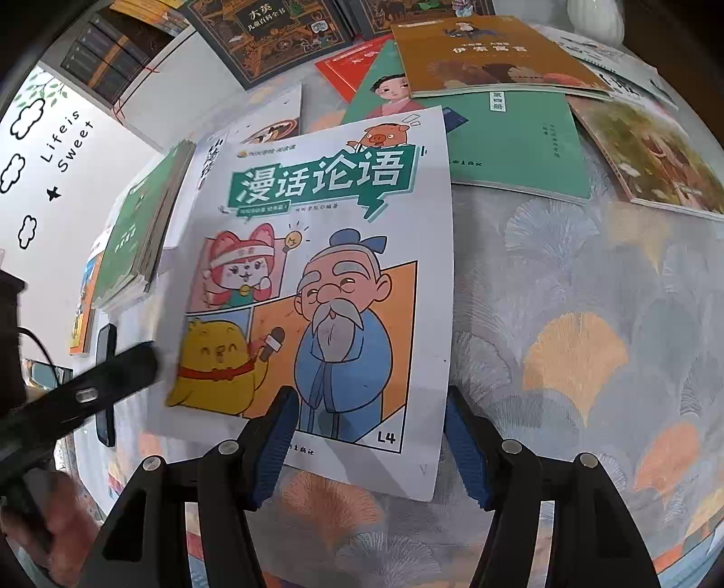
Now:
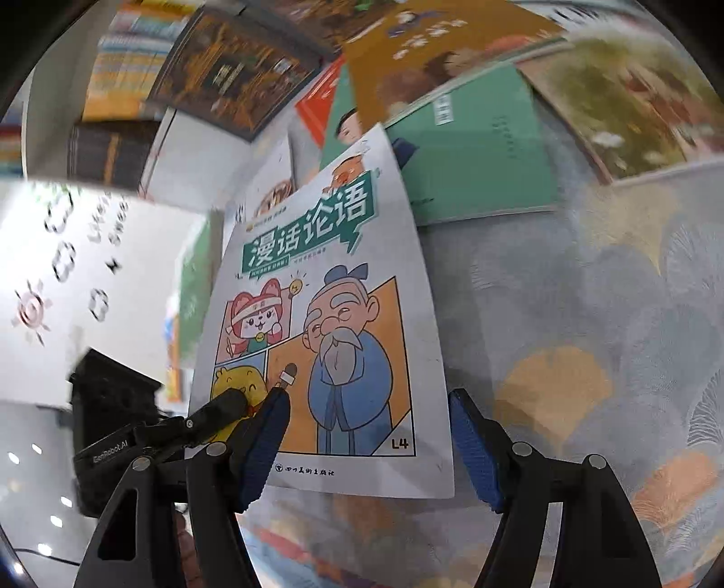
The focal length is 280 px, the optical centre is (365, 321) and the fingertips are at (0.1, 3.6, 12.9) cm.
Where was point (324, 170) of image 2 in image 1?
[354, 124]
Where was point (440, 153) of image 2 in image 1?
[490, 131]
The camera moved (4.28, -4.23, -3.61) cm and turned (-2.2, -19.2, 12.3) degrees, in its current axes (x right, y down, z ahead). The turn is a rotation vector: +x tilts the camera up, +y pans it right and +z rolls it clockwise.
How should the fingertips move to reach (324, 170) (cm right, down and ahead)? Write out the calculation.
In image 1: (354, 124)
Lens distortion: too large to triangulate
Depth by eye ≈ 18.7 cm
Right of the camera ≈ -3.1 cm
Down from the camera ≈ -11.4 cm
From the fingertips = (right, down, depth) − fingertips = (-3.1, -11.4, 18.7) − (0.1, 3.6, 12.9) = (-3.2, -15.0, 5.8) cm
If I closed now, would that point be between the fingertips? no
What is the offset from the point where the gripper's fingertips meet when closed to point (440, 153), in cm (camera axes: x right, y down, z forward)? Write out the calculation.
In image 1: (490, 131)
Lens distortion: too large to triangulate
Depth by eye ≈ 12.6 cm
Right of the camera ≈ 4.0 cm
Down from the camera ≈ -9.0 cm
From the fingertips = (right, down, depth) − fingertips = (4.0, -9.0, 12.6) − (0.1, 3.6, 12.9) = (3.9, -12.6, -0.3) cm
If I closed now, would that point be between the fingertips? no
